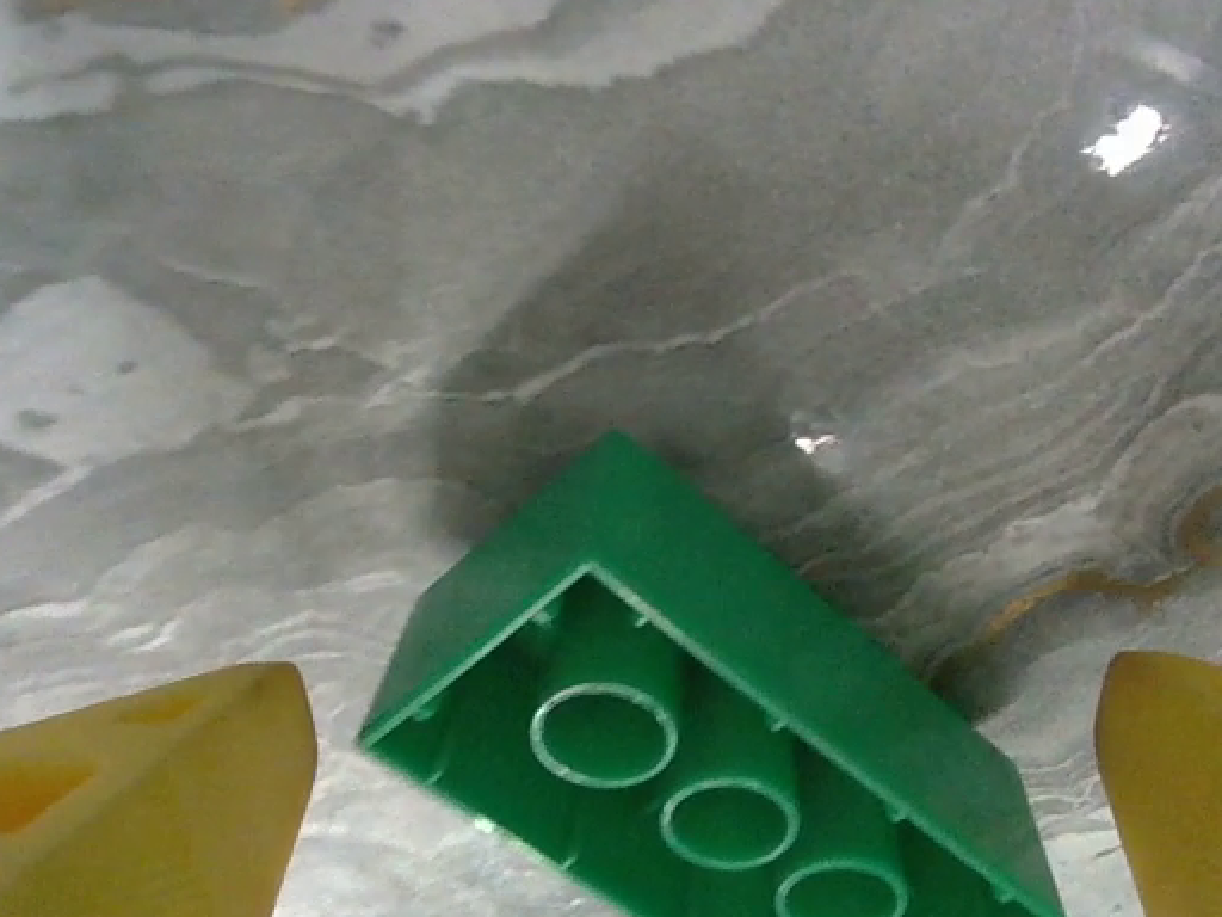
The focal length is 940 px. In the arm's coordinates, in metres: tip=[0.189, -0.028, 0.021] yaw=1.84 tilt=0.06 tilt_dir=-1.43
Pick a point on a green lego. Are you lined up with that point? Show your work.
Green lego: at (616, 684)
Going straight down, the gripper lands at: (708, 705)
Offset right in the picture ≈ -0.007 m
Offset up in the picture ≈ 0.011 m
Picture right, in the arm's axes = (cos(yaw), sin(yaw)) = (cos(1.84), sin(1.84)) = (-0.266, 0.964)
Picture up, in the arm's axes = (-sin(yaw), cos(yaw)) = (-0.964, -0.266)
Move = offset right × picture right + offset up × picture up = -0.007 × (-0.266, 0.964) + 0.011 × (-0.964, -0.266) = (-0.009, -0.010) m
Goal = tip + move = (0.189, -0.028) + (-0.009, -0.010) = (0.180, -0.038) m
Distance to move = √((-0.009)² + (-0.010)²) = 0.013 m
Lined up (within 0.02 m)? 0.013 < 0.02, so yes
